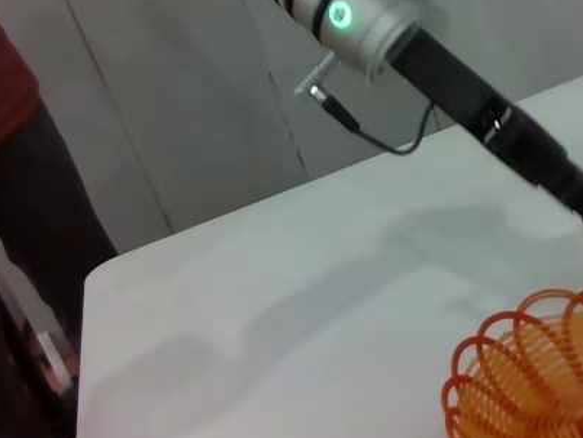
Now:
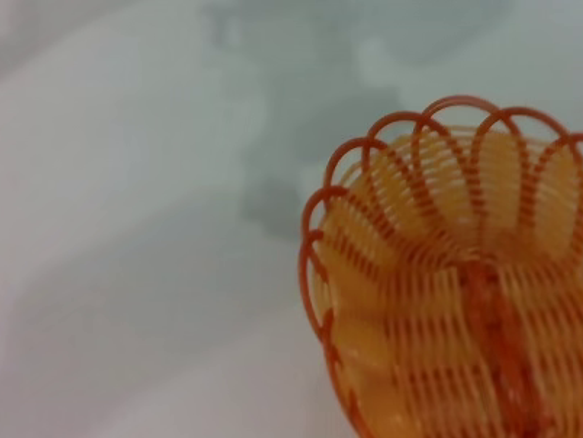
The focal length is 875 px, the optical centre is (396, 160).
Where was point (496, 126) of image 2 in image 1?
[578, 308]
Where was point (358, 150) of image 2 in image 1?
[473, 346]
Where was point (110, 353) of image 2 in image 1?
out of view
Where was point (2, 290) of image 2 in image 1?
out of view
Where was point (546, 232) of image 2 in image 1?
out of view
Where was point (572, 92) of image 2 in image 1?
out of view
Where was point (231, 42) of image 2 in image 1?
[356, 313]
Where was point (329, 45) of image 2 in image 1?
[435, 296]
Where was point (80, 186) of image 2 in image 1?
out of view
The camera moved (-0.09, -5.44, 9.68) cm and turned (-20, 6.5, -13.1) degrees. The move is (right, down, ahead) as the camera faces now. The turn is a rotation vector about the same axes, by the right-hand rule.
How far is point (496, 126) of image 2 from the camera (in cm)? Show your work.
Match in image 1: (578, 308)
Lens distortion: small
Without the rotation = (578, 308) rotated by (20, -6.5, 13.1) degrees = (473, 28)
Disparity in y = 28 − 126 = -98 px
Pixels from centre = 28 − 160 = -132 px
Depth = (focal length × move down − pixels from centre × move ahead) ÷ disparity = (875 × (-5.44) − (-132) × 9.68) ÷ (-98) = (-4760 − (-1277.76)) ÷ (-98) = -3482.24 ÷ (-98) = 35.5 cm
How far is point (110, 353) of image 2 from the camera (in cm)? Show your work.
Match in image 1: out of view, so can't triangulate
Estimated depth ≈ 33.5 cm
